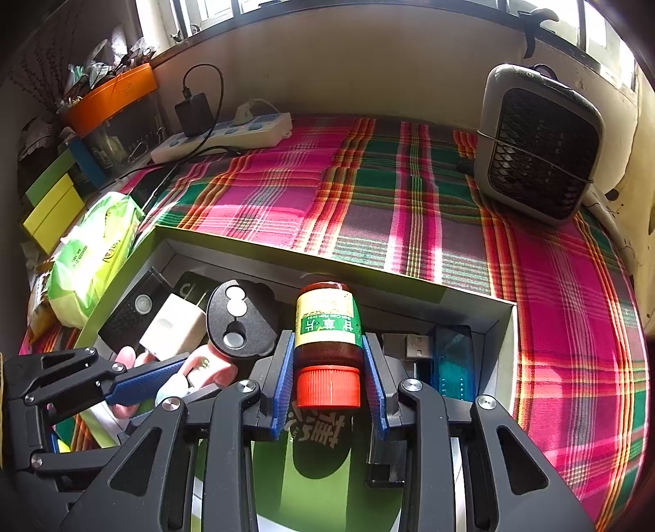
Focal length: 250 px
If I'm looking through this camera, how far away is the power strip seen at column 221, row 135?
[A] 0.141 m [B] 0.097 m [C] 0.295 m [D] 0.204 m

[C] 0.295 m

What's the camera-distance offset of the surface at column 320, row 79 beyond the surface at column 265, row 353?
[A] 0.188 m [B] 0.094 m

[A] 0.188 m

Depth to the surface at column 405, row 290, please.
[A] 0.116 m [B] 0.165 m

[A] 0.116 m

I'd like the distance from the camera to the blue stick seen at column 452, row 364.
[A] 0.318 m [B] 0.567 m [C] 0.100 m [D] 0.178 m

[C] 0.100 m

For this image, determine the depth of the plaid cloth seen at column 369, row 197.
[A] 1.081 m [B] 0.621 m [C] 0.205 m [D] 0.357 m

[C] 0.205 m

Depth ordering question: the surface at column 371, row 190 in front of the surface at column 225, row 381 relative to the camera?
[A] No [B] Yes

[A] No

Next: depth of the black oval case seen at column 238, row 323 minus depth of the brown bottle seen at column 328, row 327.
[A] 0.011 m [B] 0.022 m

[B] 0.022 m

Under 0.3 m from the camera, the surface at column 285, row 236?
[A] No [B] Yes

[B] Yes

